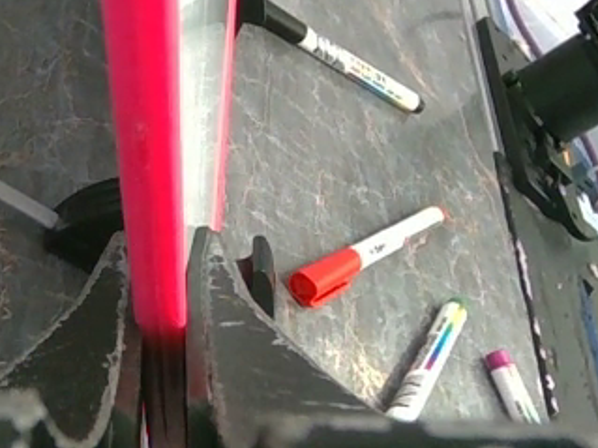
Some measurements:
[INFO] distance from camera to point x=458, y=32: 62 cm
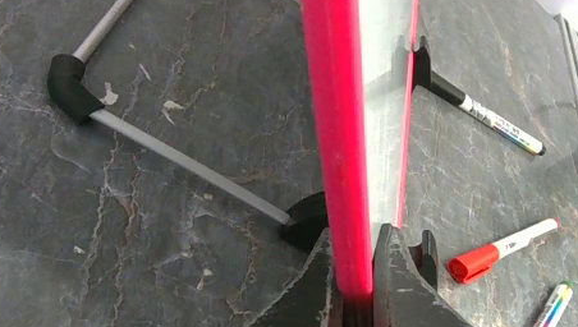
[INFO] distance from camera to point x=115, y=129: 21 cm
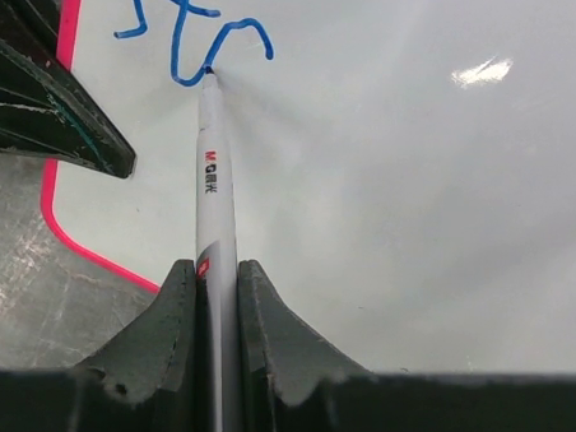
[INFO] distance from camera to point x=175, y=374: 8 cm
